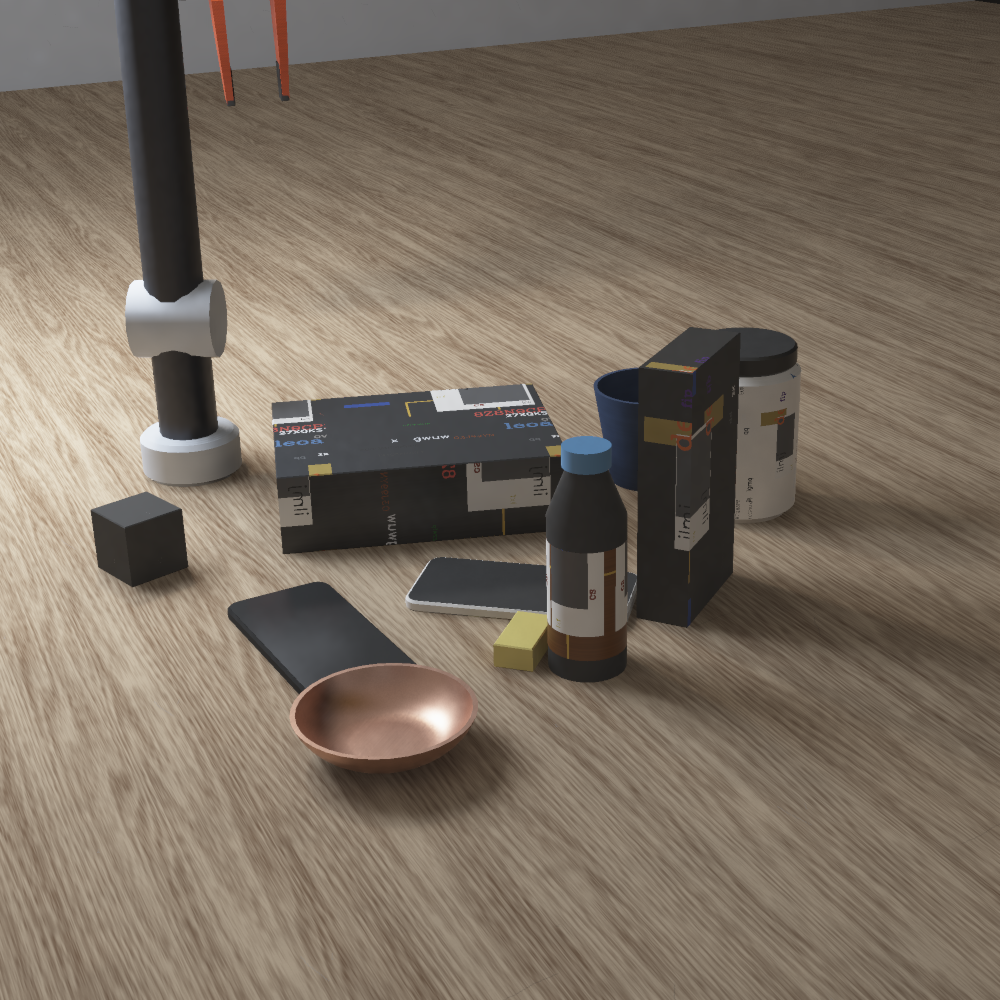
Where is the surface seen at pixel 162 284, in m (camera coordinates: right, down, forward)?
(-0.260, -0.166, 1.270)

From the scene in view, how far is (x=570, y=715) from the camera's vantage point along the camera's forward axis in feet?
3.21

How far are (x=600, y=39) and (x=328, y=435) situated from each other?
8.513 feet

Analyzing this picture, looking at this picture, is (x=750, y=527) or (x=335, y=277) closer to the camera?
(x=750, y=527)

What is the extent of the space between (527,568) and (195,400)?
0.33 metres

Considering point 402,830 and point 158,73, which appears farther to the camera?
point 158,73

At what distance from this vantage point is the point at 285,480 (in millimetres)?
1175

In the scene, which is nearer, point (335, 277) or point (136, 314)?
point (136, 314)

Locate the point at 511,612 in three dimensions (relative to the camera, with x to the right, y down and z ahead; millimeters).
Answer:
(8, 74, 1090)

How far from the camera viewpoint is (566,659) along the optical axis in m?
1.01

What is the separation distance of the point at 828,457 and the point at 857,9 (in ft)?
9.57

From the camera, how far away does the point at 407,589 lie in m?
1.14

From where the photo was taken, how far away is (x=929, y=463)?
132.6 centimetres

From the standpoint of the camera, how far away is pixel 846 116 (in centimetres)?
271.7

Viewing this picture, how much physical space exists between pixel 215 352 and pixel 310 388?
0.25 meters

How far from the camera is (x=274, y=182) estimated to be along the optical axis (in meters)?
2.36

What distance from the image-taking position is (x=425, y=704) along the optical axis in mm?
977
